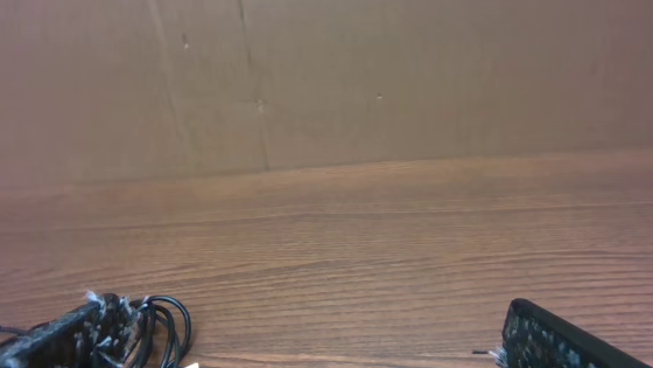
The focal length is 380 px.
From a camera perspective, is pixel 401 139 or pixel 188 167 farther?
pixel 188 167

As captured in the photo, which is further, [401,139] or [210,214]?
[401,139]

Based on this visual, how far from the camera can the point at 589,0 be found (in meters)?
0.499

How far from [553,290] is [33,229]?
0.680m

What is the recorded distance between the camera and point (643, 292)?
32.4 cm

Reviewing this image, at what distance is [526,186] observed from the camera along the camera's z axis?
505 millimetres

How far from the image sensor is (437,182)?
54.3cm

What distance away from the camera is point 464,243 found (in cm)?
41.2

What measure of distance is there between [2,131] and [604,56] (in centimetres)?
99.6

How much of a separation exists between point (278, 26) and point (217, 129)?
195 millimetres

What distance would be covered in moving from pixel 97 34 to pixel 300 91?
0.332 m

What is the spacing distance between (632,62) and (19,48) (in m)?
0.938

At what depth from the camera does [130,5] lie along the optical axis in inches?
21.95

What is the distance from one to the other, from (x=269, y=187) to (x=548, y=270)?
38.9cm

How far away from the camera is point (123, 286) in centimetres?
41.3

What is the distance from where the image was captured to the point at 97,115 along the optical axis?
0.641m

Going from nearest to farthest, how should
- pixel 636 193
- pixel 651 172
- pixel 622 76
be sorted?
pixel 636 193
pixel 651 172
pixel 622 76

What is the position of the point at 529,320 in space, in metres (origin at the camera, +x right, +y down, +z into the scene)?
(0.046, 0.031, 0.087)

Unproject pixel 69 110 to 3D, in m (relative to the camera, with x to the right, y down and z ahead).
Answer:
(-0.445, -0.127, 0.642)

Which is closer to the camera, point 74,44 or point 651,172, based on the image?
point 651,172

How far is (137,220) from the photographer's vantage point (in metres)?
0.547

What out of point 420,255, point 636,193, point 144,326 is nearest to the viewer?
point 144,326

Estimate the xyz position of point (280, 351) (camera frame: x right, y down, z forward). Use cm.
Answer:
(-3.8, 13.8, 31.5)
